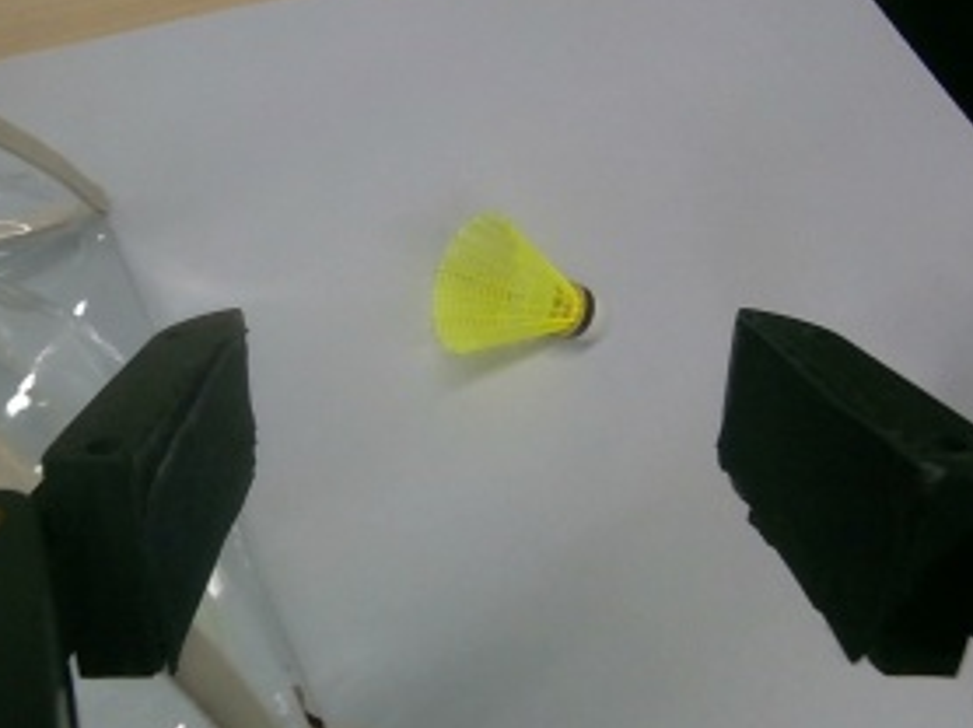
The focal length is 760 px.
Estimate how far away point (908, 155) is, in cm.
50.0
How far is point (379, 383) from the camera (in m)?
0.34
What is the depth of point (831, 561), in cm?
7.8
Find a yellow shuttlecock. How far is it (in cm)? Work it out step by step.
Position in the image: (509, 302)
Endpoints: (499, 216), (518, 340)
Span in pixels = √((518 - 499)² + (340 - 216)²) = 125 px
Real span ≈ 5.6 cm
Distance = focal length · real span / span in pixels = 760 · 5.6 / 125 = 34.0 cm
